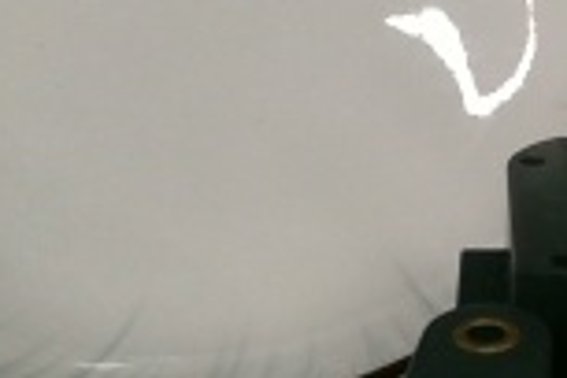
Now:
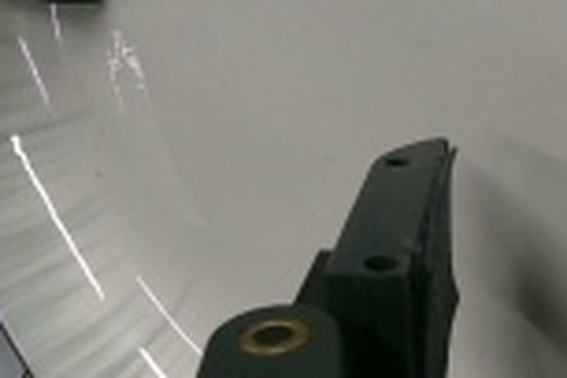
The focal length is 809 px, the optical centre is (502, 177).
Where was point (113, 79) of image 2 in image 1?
moved
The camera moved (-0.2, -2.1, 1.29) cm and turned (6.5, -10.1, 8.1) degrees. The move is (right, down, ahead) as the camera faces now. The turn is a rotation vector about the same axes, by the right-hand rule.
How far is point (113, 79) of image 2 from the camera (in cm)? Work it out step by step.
Match in image 1: it moved, so can't triangulate
Depth ≈ 16.1 cm
